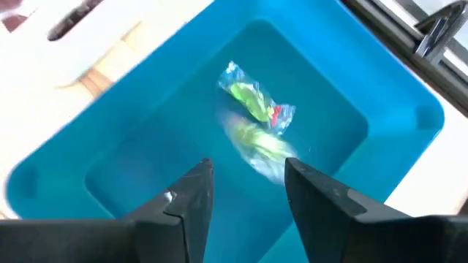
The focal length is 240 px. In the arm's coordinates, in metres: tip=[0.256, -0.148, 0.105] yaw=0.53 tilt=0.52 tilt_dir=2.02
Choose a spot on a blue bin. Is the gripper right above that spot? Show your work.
Blue bin: at (139, 153)
Going straight down, the gripper lands at: (238, 169)
Offset right in the picture ~ -0.089 m
Offset up in the picture ~ 0.014 m
Picture right, in the arm's axes = (cos(yaw), sin(yaw)) = (cos(0.53), sin(0.53)) = (0.863, 0.506)
Picture up, in the arm's axes = (-sin(yaw), cos(yaw)) = (-0.506, 0.863)
Move = offset right * picture right + offset up * picture up = -0.089 * (0.863, 0.506) + 0.014 * (-0.506, 0.863) = (-0.084, -0.033) m
Goal = tip + move = (0.256, -0.148) + (-0.084, -0.033) = (0.172, -0.181) m
Distance to move = sqrt((-0.084)**2 + (-0.033)**2) = 0.090 m
Lined up (within 0.02 m)? 0.090 >= 0.02, so no
